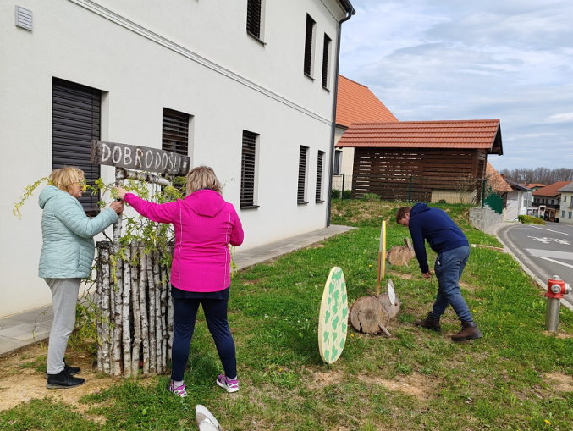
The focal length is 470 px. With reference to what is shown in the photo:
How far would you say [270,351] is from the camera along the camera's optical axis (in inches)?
180

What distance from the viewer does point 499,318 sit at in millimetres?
6032

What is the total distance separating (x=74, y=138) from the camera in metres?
5.92

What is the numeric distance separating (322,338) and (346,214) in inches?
609

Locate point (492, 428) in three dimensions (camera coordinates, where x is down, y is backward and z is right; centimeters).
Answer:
(155, -340, 150)

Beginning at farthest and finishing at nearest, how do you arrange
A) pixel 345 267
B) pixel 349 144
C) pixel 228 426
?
pixel 349 144 > pixel 345 267 > pixel 228 426

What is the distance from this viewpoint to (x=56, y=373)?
356cm

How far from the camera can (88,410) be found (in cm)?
326

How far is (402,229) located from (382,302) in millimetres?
11542

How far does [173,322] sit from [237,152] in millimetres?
6539

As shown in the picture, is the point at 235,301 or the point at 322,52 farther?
the point at 322,52

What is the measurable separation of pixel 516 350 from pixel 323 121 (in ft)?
37.3

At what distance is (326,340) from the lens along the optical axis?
13.7 ft

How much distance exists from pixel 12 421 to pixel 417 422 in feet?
9.22

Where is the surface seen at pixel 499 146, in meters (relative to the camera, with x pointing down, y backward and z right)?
(-3.66, -25.09, 11.26)

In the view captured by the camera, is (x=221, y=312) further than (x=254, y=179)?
No

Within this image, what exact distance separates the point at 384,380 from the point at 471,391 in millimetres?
729

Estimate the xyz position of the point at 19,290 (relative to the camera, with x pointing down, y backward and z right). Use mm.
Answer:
(824, -5178, -2947)

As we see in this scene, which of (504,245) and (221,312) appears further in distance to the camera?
(504,245)

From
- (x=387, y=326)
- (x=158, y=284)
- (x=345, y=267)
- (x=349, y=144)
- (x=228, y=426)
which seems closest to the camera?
(x=228, y=426)

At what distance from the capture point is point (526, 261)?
1239cm

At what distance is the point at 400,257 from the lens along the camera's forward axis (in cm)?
746

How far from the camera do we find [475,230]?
1787 cm
